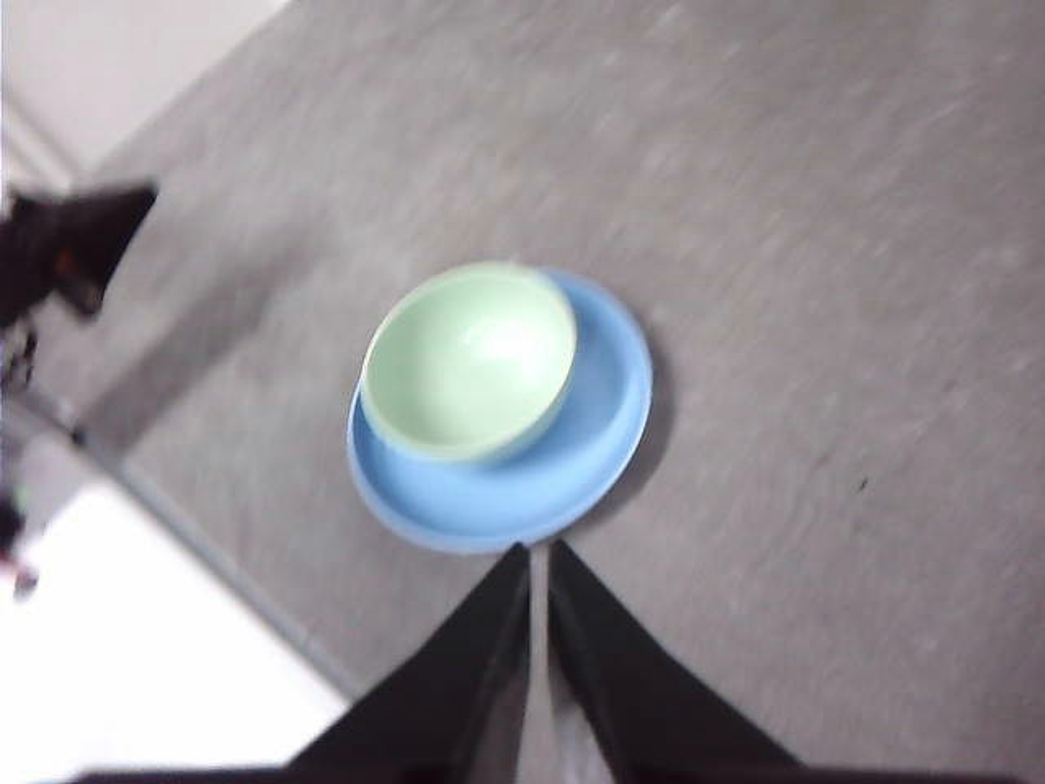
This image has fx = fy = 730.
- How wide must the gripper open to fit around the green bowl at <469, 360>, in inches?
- Just about 5.1 inches.
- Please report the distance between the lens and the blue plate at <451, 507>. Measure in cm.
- Roughly 45.2 centimeters from the viewpoint.
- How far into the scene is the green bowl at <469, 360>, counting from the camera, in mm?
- That's 499 millimeters.
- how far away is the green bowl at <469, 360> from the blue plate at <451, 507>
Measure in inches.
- Just about 4.1 inches.
